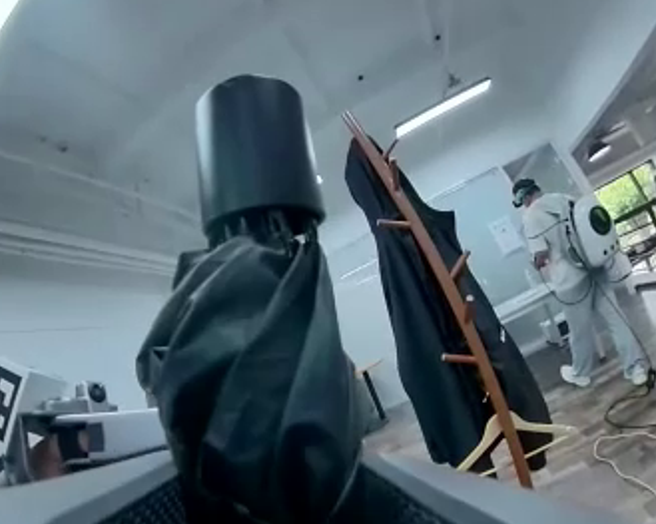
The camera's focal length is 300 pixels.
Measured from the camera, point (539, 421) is 68.8 centimeters away.
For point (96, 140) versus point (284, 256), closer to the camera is point (284, 256).
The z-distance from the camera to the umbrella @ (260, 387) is 5.1 centimeters.
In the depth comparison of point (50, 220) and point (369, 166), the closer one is point (369, 166).
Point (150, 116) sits 262.6 centimeters from the camera.
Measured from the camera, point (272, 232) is 7.0 centimeters away.
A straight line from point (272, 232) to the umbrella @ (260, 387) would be 3.5 centimeters long.
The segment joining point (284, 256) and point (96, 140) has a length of 355.6 centimeters.
